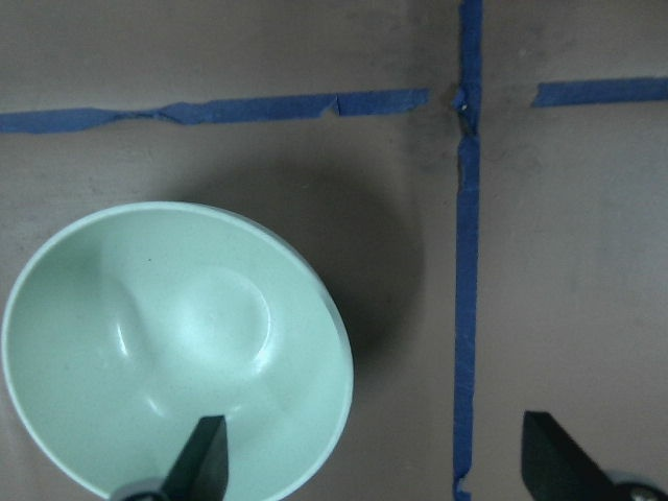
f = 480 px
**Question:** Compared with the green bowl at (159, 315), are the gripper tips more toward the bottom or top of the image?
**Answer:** The gripper tips are nearer the bottom of the image than the green bowl at (159, 315).

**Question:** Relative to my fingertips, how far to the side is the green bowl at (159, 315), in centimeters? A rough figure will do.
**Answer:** 10 centimeters left to line up with the green bowl at (159, 315).

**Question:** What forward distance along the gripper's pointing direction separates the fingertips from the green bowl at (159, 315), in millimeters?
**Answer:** 77 millimeters forward.

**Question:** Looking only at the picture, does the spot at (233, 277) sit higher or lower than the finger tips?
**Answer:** The spot at (233, 277) is higher in the picture.

